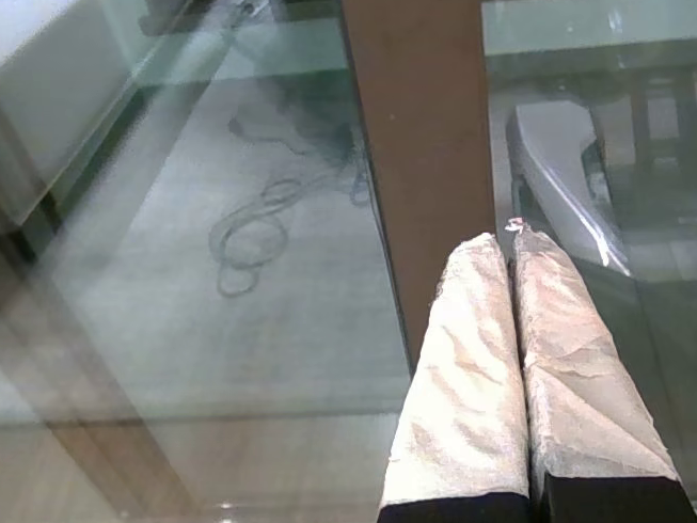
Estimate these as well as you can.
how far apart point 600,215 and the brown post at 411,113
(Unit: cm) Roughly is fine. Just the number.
21
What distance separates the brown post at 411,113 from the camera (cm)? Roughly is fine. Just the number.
47
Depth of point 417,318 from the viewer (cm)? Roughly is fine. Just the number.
60
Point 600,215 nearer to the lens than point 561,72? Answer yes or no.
no
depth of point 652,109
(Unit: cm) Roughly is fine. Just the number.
50
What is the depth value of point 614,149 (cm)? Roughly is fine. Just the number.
52
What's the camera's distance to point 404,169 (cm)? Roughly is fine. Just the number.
49
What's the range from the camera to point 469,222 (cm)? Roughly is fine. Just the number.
52
